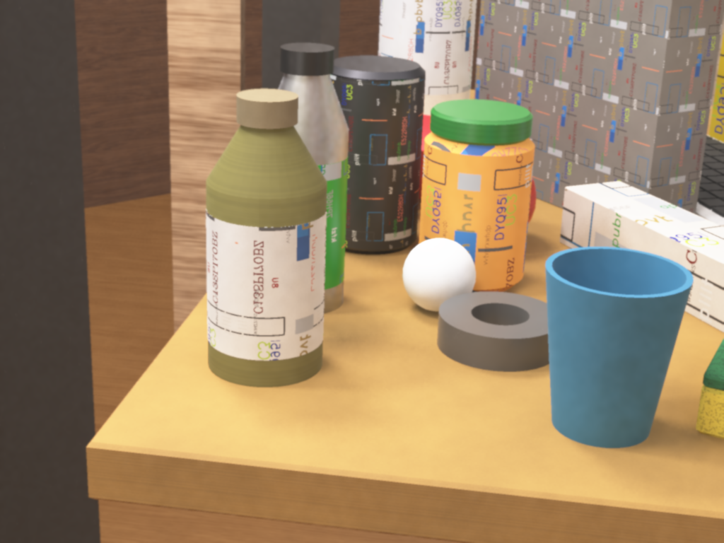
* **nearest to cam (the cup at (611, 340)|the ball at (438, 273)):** cup
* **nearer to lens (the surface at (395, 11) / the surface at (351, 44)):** surface at (395, 11)
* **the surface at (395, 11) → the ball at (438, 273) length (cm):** 45.9
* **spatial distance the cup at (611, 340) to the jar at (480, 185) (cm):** 19.4
